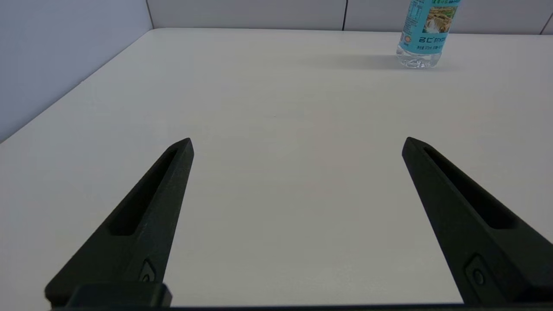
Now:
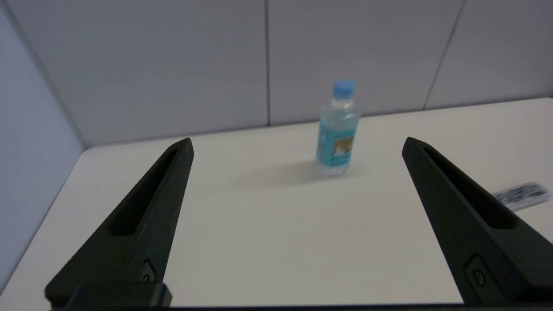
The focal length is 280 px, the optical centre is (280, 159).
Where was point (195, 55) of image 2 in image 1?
out of view
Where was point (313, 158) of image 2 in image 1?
[395, 52]
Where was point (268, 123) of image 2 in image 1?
[343, 28]
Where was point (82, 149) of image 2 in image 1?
[149, 27]
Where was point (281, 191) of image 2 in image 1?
[352, 73]
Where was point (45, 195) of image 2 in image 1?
[112, 45]
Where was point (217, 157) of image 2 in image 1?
[283, 45]
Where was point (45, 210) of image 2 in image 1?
[110, 59]
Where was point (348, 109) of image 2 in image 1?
out of view
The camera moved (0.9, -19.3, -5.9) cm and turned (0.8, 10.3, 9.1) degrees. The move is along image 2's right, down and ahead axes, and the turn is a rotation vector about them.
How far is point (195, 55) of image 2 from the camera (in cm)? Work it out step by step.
In image 1: out of view, so can't triangulate
Depth ~ 52.3 cm
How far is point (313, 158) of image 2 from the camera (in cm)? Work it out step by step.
In image 1: (395, 52)
Lens distortion: small
With the camera's turn undone = (395, 52) rotated by (-0.8, -10.3, -9.1) degrees = (323, 50)
Disparity in y = 50 - 158 = -108 px
Pixels from centre = 50 - 159 = -109 px
Depth = (focal length * move down - pixels from centre * move ahead) / disparity = (280 * (-19.3) - (-109) * (-5.9)) / (-108) = (-5404 - 643.1) / (-108) = -6047.1 / (-108) = 56.0 cm
